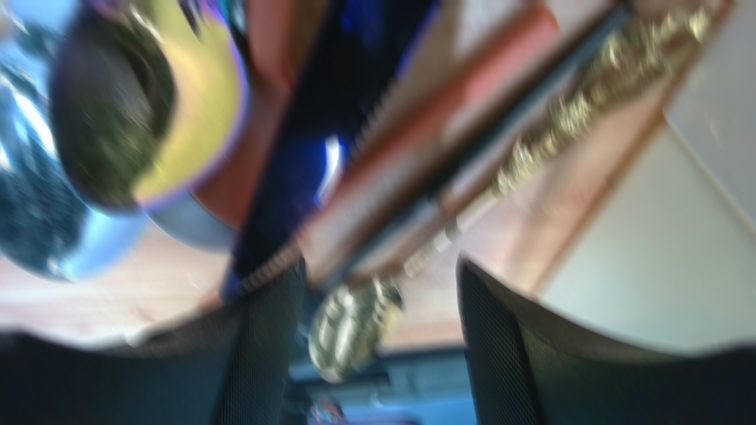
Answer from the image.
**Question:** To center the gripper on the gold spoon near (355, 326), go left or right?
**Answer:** left

